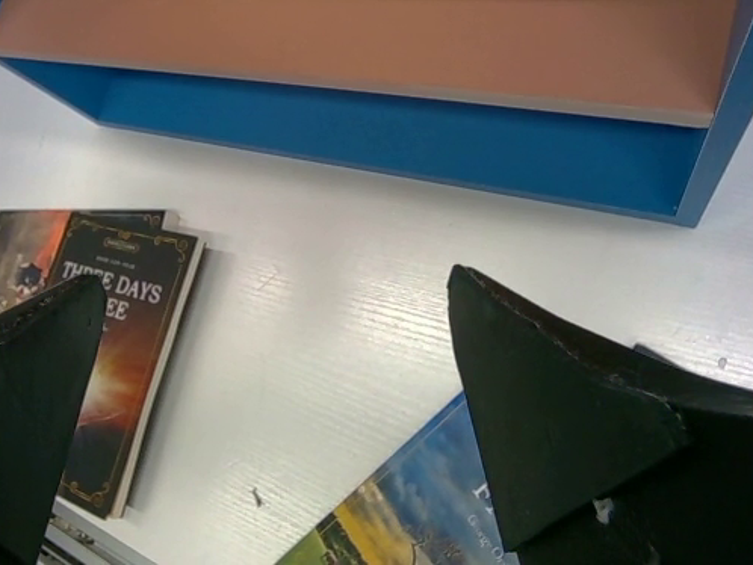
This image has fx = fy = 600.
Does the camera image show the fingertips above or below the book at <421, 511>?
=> Above
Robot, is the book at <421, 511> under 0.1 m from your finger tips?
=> No
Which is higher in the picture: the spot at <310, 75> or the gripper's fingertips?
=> The spot at <310, 75>
